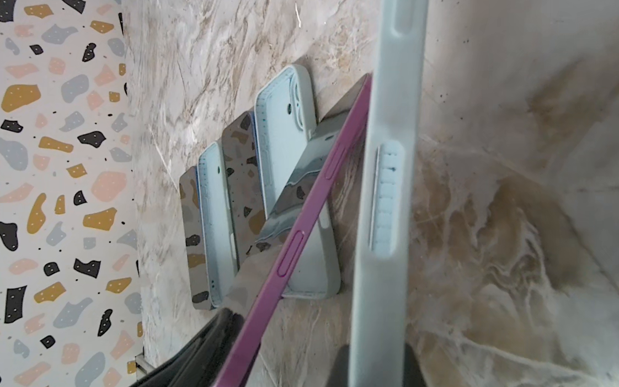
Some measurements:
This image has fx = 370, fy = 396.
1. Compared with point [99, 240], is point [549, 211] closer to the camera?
Yes
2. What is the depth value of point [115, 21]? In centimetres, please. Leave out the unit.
86.4
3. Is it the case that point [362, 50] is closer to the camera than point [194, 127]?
Yes
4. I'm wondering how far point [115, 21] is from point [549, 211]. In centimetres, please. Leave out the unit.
96.3
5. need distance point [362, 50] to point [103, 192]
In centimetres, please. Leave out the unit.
75.1
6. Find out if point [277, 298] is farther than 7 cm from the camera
Yes
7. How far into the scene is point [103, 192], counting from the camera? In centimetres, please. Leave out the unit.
82.2
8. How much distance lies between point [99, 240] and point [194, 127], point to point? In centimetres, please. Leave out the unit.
45.5
